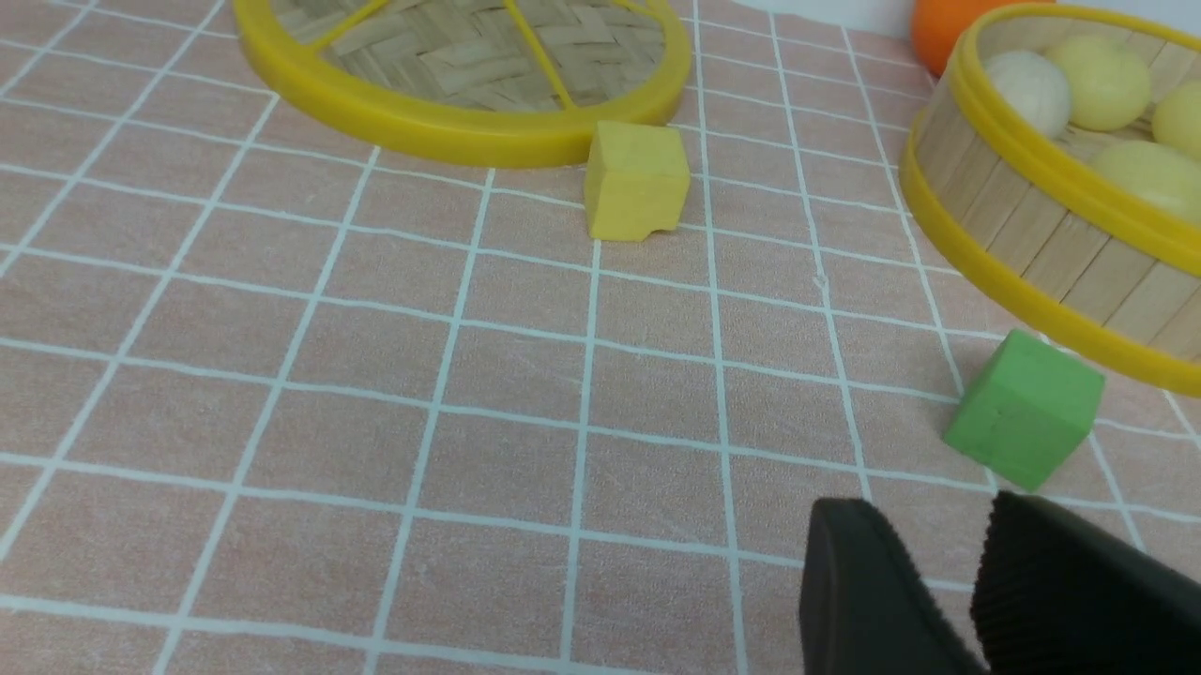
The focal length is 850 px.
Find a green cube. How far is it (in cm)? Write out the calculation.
Pixel: (1024, 420)
Edge pixels: (993, 470), (1062, 353)
Apparent size = √((1062 − 993)² + (470 − 353)²) = 136 px
Physical size ≈ 4.9 cm
Distance from the camera = focal length × physical size ÷ apparent size = 850 × 4.9 ÷ 136 = 30.6 cm
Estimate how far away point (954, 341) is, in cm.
36.2
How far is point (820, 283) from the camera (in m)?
0.371
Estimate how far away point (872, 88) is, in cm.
50.9
